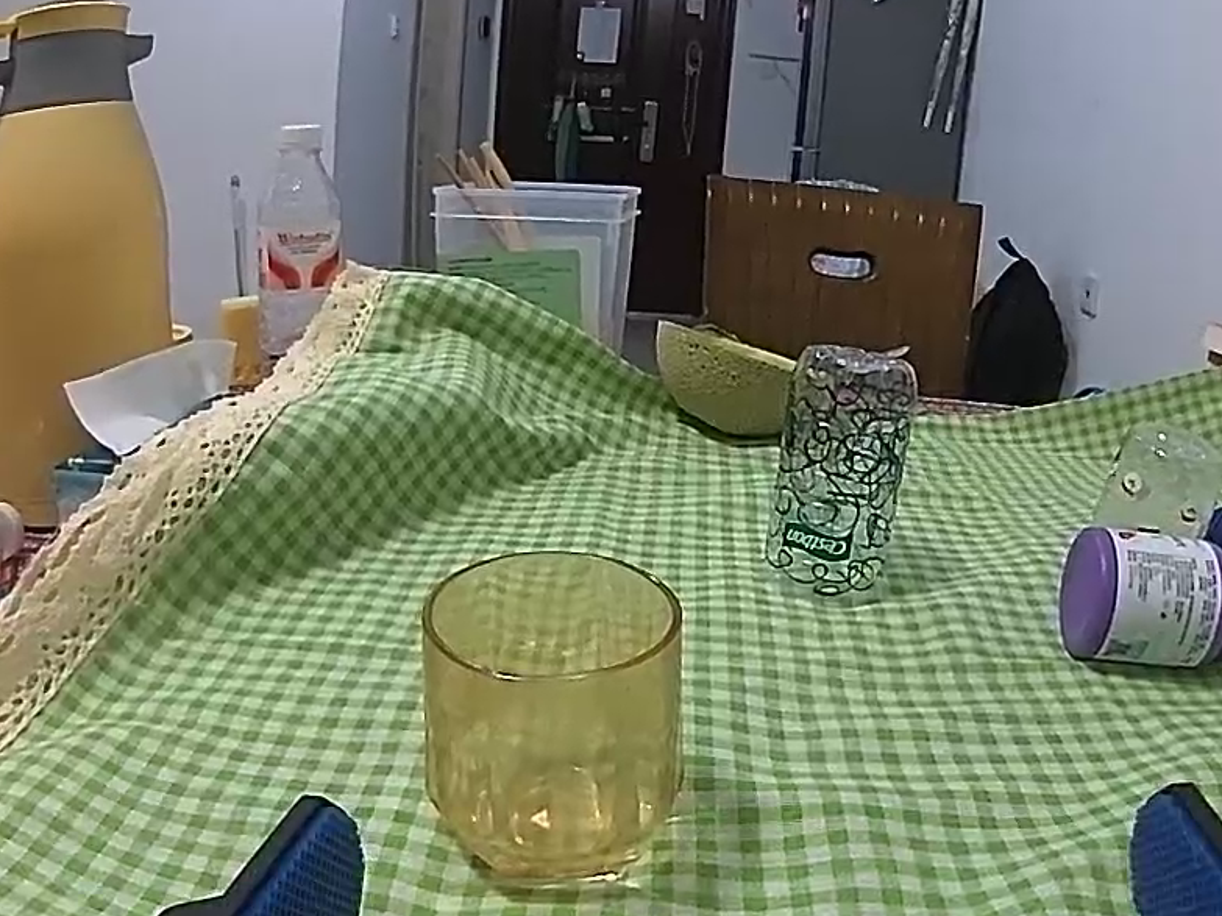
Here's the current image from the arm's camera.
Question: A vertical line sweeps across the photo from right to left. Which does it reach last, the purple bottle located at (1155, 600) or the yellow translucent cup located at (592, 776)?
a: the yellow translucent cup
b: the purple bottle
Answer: a: the yellow translucent cup

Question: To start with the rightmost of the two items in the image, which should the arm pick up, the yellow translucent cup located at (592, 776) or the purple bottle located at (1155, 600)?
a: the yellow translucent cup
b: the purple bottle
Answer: b: the purple bottle

